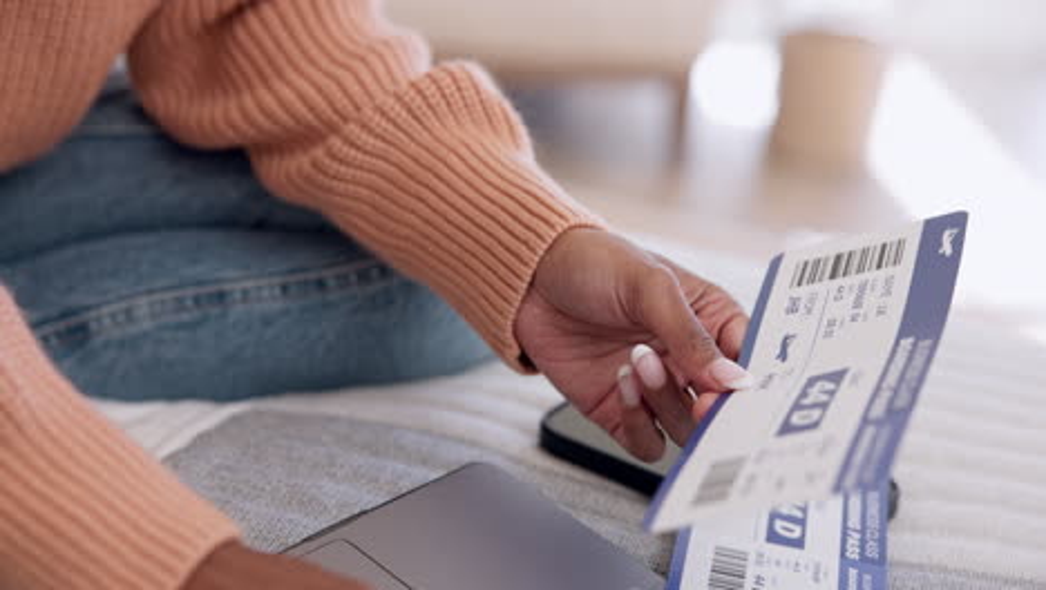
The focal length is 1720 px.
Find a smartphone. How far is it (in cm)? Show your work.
Location: (617, 459)
Endpoints: (541, 436), (895, 512)
Apparent span = √((895 − 541)² + (512 − 436)²) = 362 px
Actual span ≈ 14.0 cm
Depth = focal length × actual span / apparent span = 1720 × 14.0 / 362 = 66.5 cm
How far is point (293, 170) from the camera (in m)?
0.73
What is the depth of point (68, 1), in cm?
68.6
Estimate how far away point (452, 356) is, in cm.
75.9
